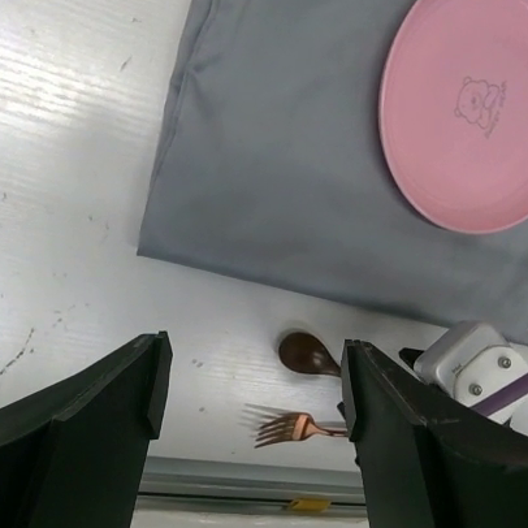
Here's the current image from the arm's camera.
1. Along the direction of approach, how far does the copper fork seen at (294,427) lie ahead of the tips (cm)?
About 10.6 cm.
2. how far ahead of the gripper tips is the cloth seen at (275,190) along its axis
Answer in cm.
About 20.5 cm.
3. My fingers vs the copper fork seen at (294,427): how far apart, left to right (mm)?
Right: 23 mm.
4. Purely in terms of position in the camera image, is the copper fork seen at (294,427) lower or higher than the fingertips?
Lower.
